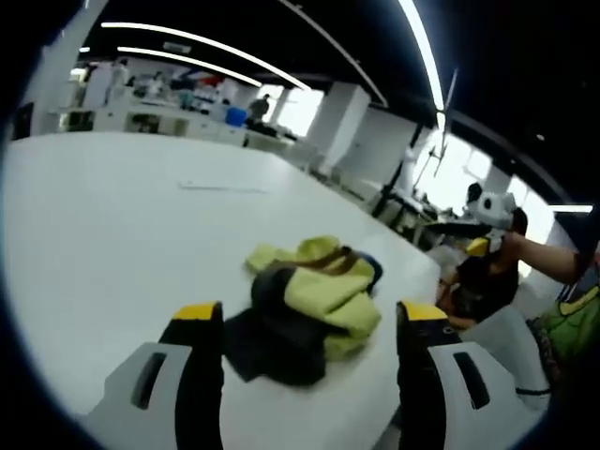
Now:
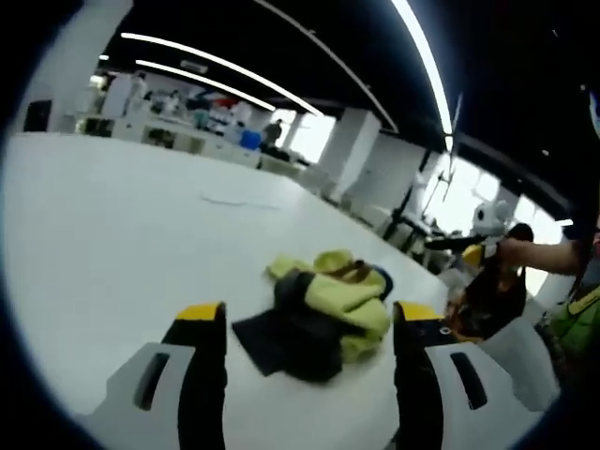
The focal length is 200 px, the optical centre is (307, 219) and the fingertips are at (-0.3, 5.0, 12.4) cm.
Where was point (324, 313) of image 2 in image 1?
[305, 315]
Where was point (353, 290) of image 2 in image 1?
[338, 284]
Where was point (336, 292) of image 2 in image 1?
[318, 290]
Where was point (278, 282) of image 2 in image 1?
[257, 277]
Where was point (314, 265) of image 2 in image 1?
[298, 252]
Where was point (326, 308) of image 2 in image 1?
[307, 310]
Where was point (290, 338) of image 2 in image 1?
[269, 341]
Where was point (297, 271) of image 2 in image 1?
[277, 265]
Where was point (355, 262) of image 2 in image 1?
[342, 248]
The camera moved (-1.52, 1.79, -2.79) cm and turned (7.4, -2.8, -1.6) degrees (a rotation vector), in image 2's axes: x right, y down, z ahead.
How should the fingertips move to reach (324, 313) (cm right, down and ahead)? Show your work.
Same point in image 1: (305, 315)
Lens distortion: small
Without the rotation = (305, 315) rotated by (-7.4, 2.8, 1.6) degrees = (312, 349)
Shift in y = 349 − 313 = 36 px
Pixels from centre = 349 − 219 = 130 px
Depth = (focal length × move down − pixels from centre × move ahead) ÷ shift = (200 × 1.79 − 130 × (-2.79)) ÷ 36 = (358 − (-362.7)) ÷ 36 = 720.7 ÷ 36 = 20.0 cm
Right of the camera ≈ 1.8 cm
Down from the camera ≈ 10.2 cm
From the fingertips = (right, down, depth) − fingertips = (1.8, 10.2, 20.0) − (-0.3, 5.0, 12.4) = (2.1, 5.2, 7.6) cm
Between the fingers? no
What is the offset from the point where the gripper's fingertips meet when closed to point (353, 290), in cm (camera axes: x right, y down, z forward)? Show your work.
Same point in image 1: (338, 284)
Lens distortion: small
Without the rotation = (338, 284) rotated by (-7.4, 2.8, 1.6) degrees = (348, 316)
Shift in y = 316 − 290 = 26 px
Pixels from centre = 316 − 219 = 97 px
Depth = (focal length × move down − pixels from centre × move ahead) ÷ shift = (200 × 1.79 − 97 × (-2.79)) ÷ 26 = (358 − (-270.63)) ÷ 26 = 628.63 ÷ 26 = 24.2 cm
Right of the camera ≈ 5.9 cm
Down from the camera ≈ 9.1 cm
From the fingertips = (right, down, depth) − fingertips = (5.9, 9.1, 24.2) − (-0.3, 5.0, 12.4) = (6.2, 4.1, 11.8) cm
Between the fingers? no
